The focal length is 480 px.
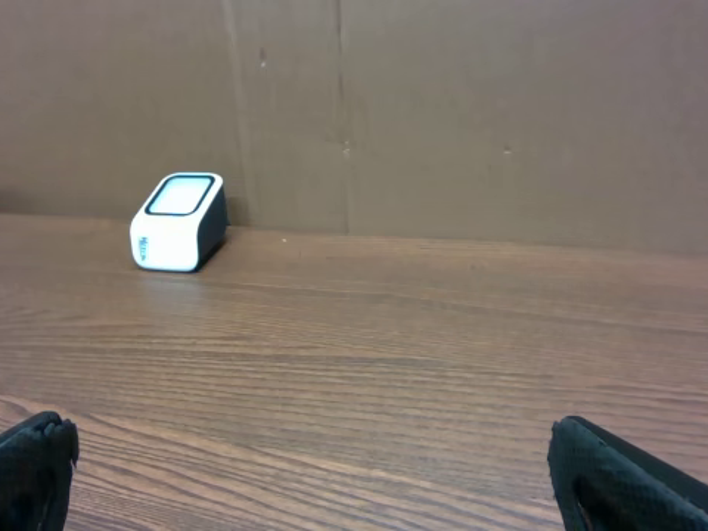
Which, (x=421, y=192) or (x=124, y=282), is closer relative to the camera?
(x=124, y=282)

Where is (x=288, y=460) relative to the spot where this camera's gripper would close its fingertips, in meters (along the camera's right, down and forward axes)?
(-0.037, 0.095, 0.220)

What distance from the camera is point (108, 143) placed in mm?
695

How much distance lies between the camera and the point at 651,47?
0.489 meters

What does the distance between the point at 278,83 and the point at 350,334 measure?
340mm

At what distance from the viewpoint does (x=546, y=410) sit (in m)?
0.352

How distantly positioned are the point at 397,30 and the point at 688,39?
0.282 meters

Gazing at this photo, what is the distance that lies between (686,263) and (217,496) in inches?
21.24

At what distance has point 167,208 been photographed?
1.855 feet

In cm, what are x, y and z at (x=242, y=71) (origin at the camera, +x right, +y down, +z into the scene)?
(-14.1, -24.6, 59.6)

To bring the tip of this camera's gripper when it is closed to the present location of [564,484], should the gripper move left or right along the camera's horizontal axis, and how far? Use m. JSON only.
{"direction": "right", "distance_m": 0.047}

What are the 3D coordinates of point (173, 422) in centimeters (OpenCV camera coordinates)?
(-13.4, 11.6, 34.5)

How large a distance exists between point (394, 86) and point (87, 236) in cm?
48.1

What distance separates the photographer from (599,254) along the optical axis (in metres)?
0.574

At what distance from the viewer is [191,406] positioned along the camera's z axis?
0.361m

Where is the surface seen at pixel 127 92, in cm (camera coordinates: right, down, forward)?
(-31.8, -24.4, 64.9)

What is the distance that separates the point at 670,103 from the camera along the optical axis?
507 millimetres

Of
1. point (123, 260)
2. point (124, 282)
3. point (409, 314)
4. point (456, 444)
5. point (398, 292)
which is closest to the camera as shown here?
point (456, 444)

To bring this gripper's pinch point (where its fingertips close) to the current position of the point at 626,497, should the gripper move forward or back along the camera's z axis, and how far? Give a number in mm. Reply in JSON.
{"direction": "back", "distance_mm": 18}

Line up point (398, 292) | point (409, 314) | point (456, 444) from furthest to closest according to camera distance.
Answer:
1. point (398, 292)
2. point (409, 314)
3. point (456, 444)

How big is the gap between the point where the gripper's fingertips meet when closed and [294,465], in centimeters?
23.9

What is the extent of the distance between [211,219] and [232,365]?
23.4 centimetres

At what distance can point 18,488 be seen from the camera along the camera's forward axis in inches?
2.84

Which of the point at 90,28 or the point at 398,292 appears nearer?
the point at 398,292

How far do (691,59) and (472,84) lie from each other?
0.205m

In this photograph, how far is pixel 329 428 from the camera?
33.9 centimetres

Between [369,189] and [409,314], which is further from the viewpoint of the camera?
[369,189]
